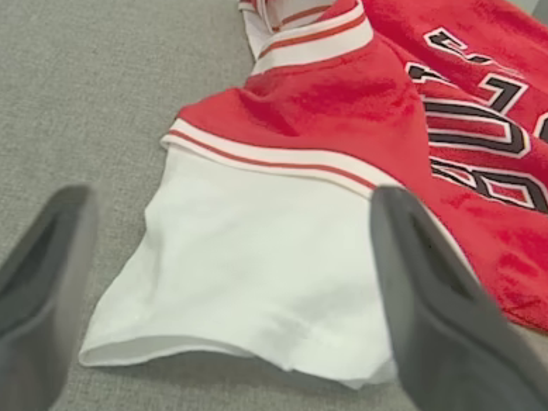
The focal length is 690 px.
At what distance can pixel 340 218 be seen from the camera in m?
0.260

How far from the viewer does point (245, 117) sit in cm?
32.7

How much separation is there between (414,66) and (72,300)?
30.1cm

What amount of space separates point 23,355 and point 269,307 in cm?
14.9

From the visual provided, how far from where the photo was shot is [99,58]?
357 millimetres

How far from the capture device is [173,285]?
0.751 ft

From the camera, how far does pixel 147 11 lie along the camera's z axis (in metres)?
0.417

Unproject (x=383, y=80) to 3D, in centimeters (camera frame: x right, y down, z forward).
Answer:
(5.2, -6.0, 33.2)

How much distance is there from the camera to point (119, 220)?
10.64 inches

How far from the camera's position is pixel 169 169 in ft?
0.953

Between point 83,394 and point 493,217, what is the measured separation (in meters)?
0.193

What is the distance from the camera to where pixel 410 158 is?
0.298 metres

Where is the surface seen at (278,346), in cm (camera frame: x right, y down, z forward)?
(0.1, 4.4, 22.0)

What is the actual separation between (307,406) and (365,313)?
3.6 centimetres

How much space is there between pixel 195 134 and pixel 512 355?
0.243 metres

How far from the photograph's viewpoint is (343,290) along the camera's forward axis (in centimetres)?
23.8

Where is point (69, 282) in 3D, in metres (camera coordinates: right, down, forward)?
(-0.027, 0.010, 0.089)
